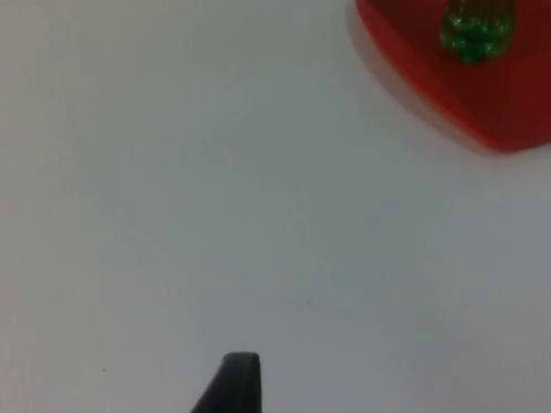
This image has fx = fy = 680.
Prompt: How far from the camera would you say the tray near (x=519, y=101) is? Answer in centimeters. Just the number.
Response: 58.2

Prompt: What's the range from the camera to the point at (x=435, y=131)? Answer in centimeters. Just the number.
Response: 56.4

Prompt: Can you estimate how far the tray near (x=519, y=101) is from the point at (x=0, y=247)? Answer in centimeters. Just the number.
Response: 43.3

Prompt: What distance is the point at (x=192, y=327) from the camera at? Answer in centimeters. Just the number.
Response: 44.6

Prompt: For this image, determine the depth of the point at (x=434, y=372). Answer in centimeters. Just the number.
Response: 42.1

